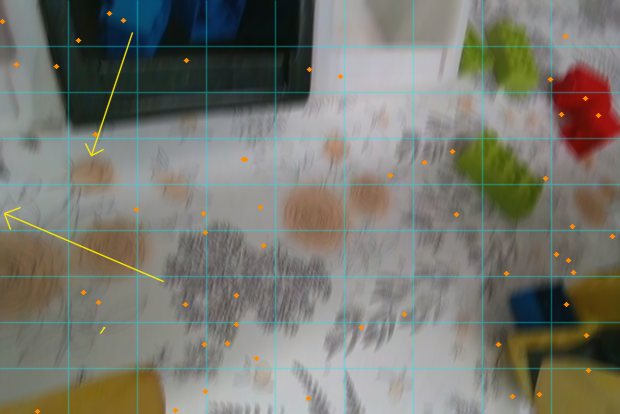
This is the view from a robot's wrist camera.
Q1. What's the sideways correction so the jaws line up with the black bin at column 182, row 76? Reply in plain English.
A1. It comes to 78mm to the left.

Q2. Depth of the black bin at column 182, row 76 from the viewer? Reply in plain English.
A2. About 207mm from the camera.

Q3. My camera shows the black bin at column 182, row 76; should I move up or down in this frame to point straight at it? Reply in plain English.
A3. I'd say up.

